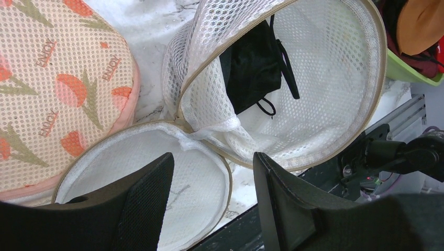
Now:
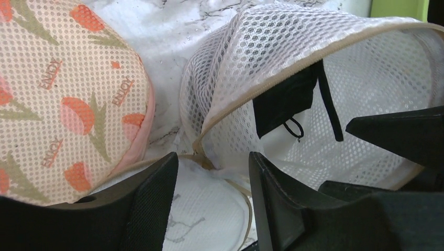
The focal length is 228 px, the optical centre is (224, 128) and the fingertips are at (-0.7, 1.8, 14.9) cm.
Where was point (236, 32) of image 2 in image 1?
[202, 9]
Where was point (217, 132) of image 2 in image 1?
[194, 97]
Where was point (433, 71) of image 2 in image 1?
[365, 40]
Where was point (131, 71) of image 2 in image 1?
[118, 50]
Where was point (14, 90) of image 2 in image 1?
[13, 68]
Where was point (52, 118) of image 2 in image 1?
[48, 93]
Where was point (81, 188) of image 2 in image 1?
[77, 153]
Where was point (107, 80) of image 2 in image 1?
[97, 58]
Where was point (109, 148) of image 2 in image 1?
[101, 117]
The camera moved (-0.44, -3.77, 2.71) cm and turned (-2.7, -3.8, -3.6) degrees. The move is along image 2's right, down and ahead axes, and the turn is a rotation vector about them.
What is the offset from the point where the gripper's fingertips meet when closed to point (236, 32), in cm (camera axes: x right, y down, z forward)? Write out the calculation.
In image 1: (202, 9)
Lens distortion: small
Corrected for the turn = (202, 9) rotated by (2.7, 3.8, 3.6) degrees = (225, -5)
Shift in y = -5 - 32 = -37 px
Pixels from centre = -5 - 128 = -133 px
Depth = (focal length * move down - pixels from centre * move ahead) / shift = (228 * (-3.77) - (-133) * 2.71) / (-37) = (-859.56 - (-360.43)) / (-37) = -499.13 / (-37) = 13.5 cm
Right of the camera = (x - centre x) * depth / focal length = (236 - 224) * 13.5 / 228 = 0.7 cm
Down from the camera = (y - centre y) * depth / focal length = (32 - 128) * 13.5 / 228 = -5.7 cm
Offset = (right, down, depth) - fingertips = (0.7, -5.7, 13.5) - (-0.7, 1.8, 14.9) = (1.4, -7.5, -1.4) cm
If I closed now, would that point be between the fingertips? no
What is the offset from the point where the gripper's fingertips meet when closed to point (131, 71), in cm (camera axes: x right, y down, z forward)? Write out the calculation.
In image 1: (118, 50)
Lens distortion: small
Corrected for the turn = (118, 50) rotated by (2.7, 3.8, 3.6) degrees = (139, 34)
Shift in y = 34 - 71 = -37 px
Pixels from centre = 34 - 128 = -94 px
Depth = (focal length * move down - pixels from centre * move ahead) / shift = (228 * (-3.77) - (-94) * 2.71) / (-37) = (-859.56 - (-254.74)) / (-37) = -604.82 / (-37) = 16.3 cm
Right of the camera = (x - centre x) * depth / focal length = (131 - 224) * 16.3 / 228 = -6.6 cm
Down from the camera = (y - centre y) * depth / focal length = (71 - 128) * 16.3 / 228 = -4.1 cm
Offset = (right, down, depth) - fingertips = (-6.6, -4.1, 16.3) - (-0.7, 1.8, 14.9) = (-5.9, -5.9, 1.4) cm
If I closed now, would that point be between the fingertips? no
